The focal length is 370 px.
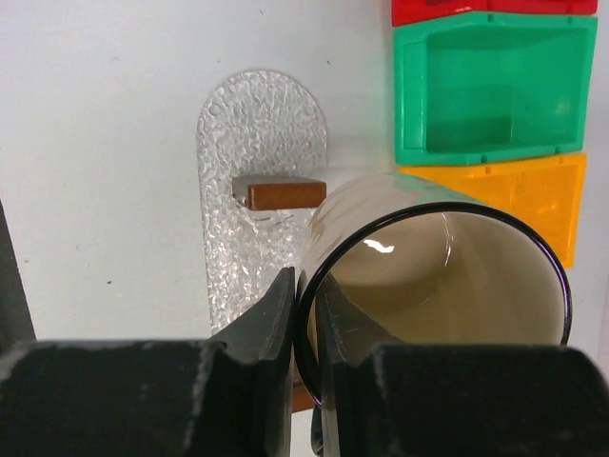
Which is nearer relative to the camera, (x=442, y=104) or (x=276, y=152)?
(x=276, y=152)

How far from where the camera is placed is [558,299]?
120mm

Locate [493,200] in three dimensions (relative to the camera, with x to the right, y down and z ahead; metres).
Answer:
(0.217, -0.036, 0.436)

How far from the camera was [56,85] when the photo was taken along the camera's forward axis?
0.922 ft

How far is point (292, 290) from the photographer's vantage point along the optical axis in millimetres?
114

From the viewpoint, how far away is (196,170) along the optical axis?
0.33 metres

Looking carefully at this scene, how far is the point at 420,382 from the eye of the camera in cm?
3.2

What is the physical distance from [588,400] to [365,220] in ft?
0.28

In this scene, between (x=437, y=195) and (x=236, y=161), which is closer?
(x=437, y=195)

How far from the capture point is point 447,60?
0.38m

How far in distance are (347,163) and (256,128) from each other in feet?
0.32

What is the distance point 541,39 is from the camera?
368mm

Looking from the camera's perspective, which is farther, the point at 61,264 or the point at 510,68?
the point at 510,68

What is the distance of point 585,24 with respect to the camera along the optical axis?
334 millimetres

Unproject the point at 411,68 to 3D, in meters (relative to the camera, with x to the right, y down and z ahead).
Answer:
(0.092, -0.145, 0.330)

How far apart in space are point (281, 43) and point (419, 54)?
122mm

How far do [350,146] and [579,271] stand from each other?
397 mm
